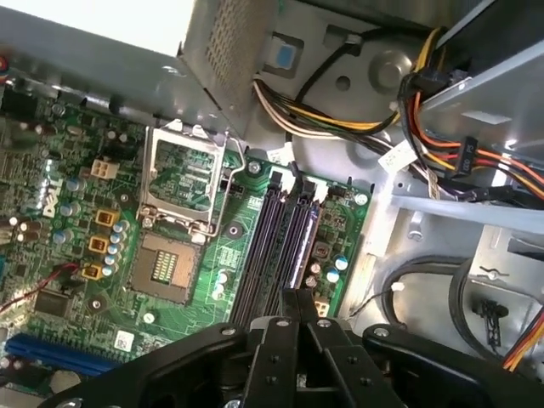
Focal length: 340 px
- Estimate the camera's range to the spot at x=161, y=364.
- Approximately 8.9 centimeters.
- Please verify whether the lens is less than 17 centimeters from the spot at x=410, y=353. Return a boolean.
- True
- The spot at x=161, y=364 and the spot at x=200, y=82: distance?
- roughly 7.9 centimeters
